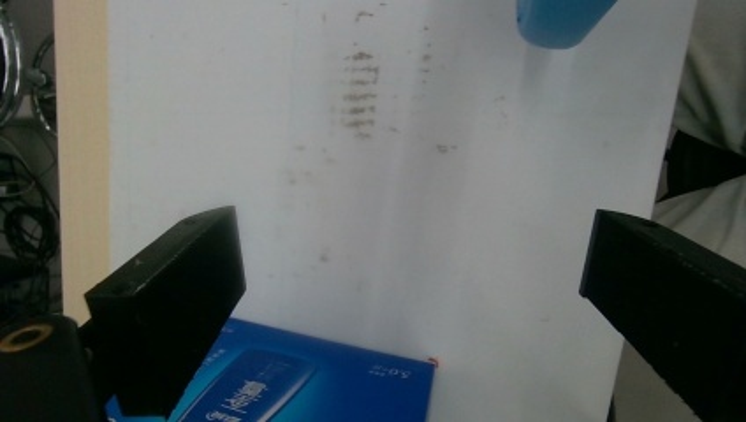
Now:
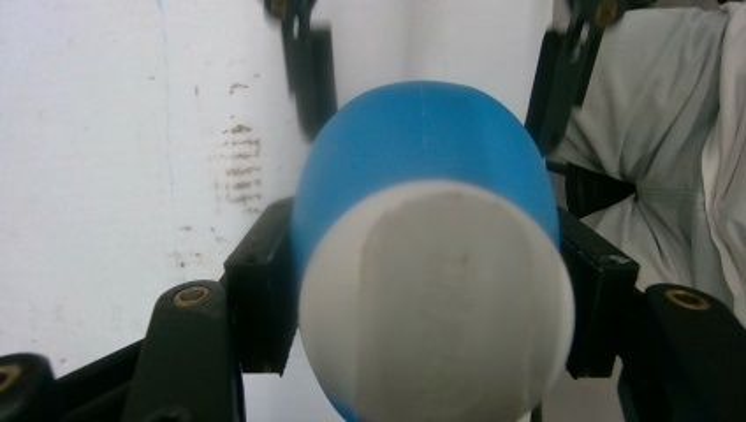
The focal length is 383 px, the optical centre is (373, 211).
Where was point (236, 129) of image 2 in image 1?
[357, 56]
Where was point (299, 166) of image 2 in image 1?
[414, 95]
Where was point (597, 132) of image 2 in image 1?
[725, 96]
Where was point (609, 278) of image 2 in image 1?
on the gripper
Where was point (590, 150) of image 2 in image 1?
[711, 117]
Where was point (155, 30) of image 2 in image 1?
out of view
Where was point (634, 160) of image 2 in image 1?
out of view
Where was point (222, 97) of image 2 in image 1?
[347, 24]
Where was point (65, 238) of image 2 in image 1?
[193, 149]
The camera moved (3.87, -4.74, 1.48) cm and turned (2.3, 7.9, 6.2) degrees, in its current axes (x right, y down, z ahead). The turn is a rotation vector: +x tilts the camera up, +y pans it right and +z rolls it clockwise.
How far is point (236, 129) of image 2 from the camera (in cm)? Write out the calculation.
Same point in image 1: (357, 56)
Lens distortion: small
Without the rotation = (357, 56) rotated by (-2.3, -7.9, -6.2) degrees = (288, 76)
Parallax in y = 76 − 129 = -53 px
Pixels from centre = 76 − 211 = -135 px
Depth = (focal length × move down − pixels from centre × move ahead) ÷ parallax = (383 × (-4.74) − (-135) × 1.48) ÷ (-53) = (-1815.42 − (-199.8)) ÷ (-53) = -1615.62 ÷ (-53) = 30.5 cm
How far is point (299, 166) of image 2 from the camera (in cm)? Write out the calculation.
Same point in image 1: (414, 95)
Lens distortion: small
Without the rotation = (414, 95) rotated by (-2.3, -7.9, -6.2) degrees = (349, 111)
Parallax in y = 111 − 166 = -55 px
Pixels from centre = 111 − 211 = -100 px
Depth = (focal length × move down − pixels from centre × move ahead) ÷ parallax = (383 × (-4.74) − (-100) × 1.48) ÷ (-55) = (-1815.42 − (-148)) ÷ (-55) = -1667.42 ÷ (-55) = 30.3 cm
